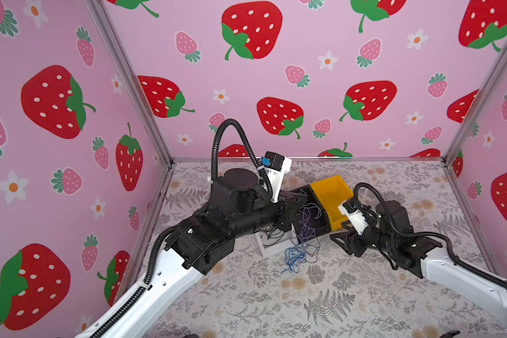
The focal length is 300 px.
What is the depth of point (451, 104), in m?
1.08
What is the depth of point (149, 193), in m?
1.16
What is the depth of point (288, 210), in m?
0.55
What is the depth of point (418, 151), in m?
1.25
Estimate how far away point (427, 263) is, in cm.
58.5
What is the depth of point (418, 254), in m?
0.61
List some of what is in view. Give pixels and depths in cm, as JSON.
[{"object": "purple thin cable", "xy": [296, 212], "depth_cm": 61.6}]
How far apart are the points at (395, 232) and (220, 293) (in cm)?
54.8
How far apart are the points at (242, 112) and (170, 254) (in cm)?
75.8
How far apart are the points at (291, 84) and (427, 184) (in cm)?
64.9
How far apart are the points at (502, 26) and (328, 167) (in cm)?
70.4
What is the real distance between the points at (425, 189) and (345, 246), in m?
0.56
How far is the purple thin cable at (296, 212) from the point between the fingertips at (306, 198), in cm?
4.6
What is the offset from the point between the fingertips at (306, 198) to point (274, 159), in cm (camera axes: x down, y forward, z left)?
-7.6, -9.9, 6.3
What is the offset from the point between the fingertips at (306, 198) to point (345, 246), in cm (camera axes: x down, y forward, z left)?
12.7, 11.5, -10.6
